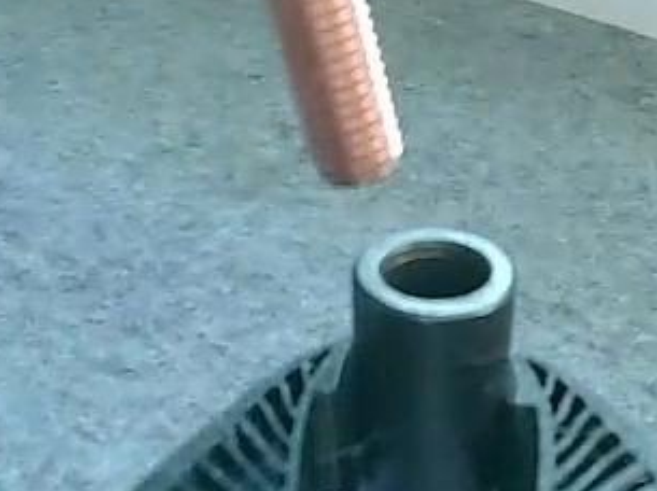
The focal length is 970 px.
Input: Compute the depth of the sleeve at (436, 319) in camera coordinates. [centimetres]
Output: It's roughly 10.5cm from the lens.
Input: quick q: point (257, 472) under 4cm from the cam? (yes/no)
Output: No
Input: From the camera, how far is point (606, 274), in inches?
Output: Point (606, 274) sits about 12.9in away.
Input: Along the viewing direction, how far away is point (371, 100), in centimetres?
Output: About 10.8cm.
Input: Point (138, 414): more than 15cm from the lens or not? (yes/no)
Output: Yes
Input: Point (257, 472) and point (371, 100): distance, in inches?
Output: ~1.6in
